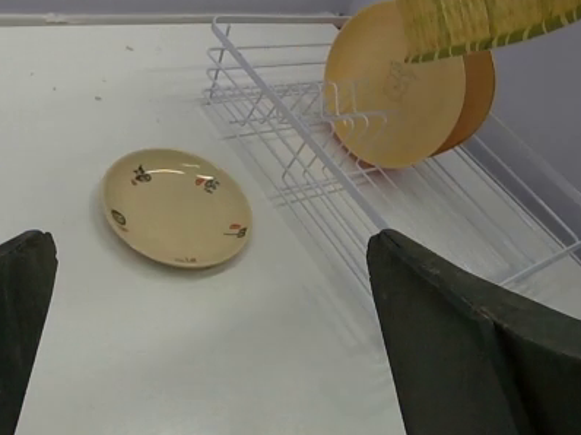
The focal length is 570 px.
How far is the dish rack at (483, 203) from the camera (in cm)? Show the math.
True span ≈ 55.8 cm
Edges: (223, 16), (520, 284)
Apparent span = √((520 − 223)² + (284 − 16)²) = 400 px
Depth = focal length × true span / apparent span = 570 × 55.8 / 400 = 79.5 cm
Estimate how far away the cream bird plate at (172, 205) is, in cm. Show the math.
True span ≈ 14.9 cm
Edges: (107, 173), (245, 242)
Apparent span = √((245 − 107)² + (242 − 173)²) = 154 px
Depth = focal length × true span / apparent span = 570 × 14.9 / 154 = 55.1 cm
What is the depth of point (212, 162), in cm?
63.3
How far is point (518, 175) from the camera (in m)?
0.849
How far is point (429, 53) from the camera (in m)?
0.530
